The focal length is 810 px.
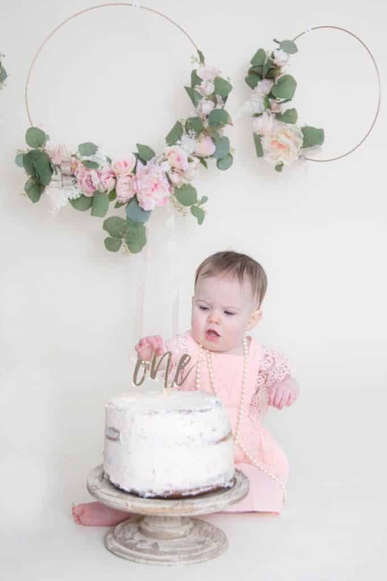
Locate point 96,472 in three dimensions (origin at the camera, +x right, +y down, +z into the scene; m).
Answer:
(-0.24, 0.44, 1.95)

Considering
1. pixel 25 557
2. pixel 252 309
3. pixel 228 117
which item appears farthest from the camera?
pixel 228 117

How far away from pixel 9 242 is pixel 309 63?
137cm

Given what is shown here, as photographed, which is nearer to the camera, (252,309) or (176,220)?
(252,309)

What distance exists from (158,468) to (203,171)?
5.34 ft

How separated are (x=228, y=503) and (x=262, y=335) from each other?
146 centimetres

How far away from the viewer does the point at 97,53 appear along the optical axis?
10.1 feet

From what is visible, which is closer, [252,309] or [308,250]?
[252,309]

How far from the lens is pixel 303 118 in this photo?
3170 millimetres

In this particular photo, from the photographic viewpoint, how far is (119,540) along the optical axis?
1918 millimetres

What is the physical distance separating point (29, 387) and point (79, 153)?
909 mm

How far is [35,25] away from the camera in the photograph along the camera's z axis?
3.06 meters

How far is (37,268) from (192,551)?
1554mm

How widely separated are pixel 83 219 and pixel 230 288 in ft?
3.28

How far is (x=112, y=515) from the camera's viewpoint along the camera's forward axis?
205 cm

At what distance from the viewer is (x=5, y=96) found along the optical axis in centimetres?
304

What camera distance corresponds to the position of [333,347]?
3248 millimetres

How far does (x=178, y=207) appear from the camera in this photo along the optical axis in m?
2.93

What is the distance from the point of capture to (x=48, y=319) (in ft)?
10.2

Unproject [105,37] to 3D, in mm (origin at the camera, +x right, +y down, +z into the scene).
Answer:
(-335, -966, 3084)

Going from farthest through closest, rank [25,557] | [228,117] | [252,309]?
1. [228,117]
2. [252,309]
3. [25,557]

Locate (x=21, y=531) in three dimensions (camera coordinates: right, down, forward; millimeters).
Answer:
(-438, 611, 2049)

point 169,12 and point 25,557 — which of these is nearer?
point 25,557
